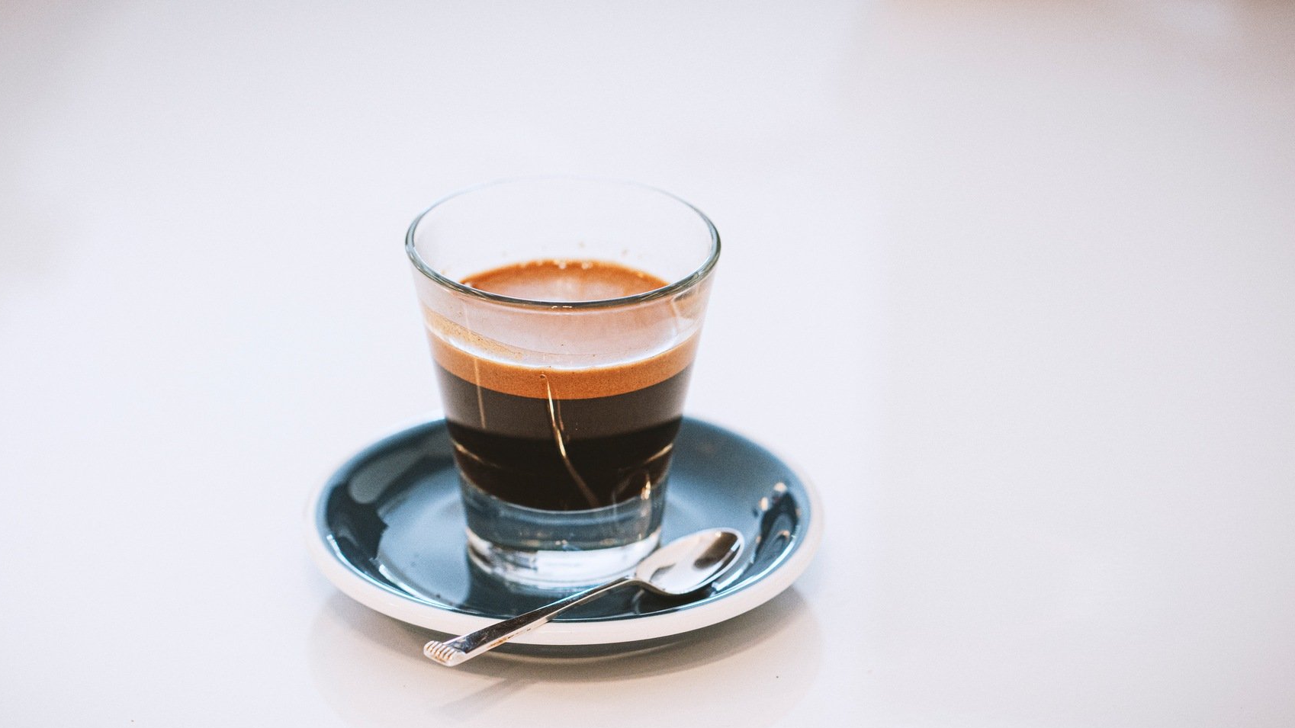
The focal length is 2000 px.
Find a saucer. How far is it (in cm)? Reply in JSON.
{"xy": [446, 593], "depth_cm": 53.9}
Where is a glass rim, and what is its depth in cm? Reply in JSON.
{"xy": [563, 305], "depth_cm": 50.5}
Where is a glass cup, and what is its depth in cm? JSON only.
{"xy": [563, 364], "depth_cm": 52.0}
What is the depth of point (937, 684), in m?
0.53
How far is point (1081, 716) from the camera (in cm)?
51.4
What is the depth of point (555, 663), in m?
0.53
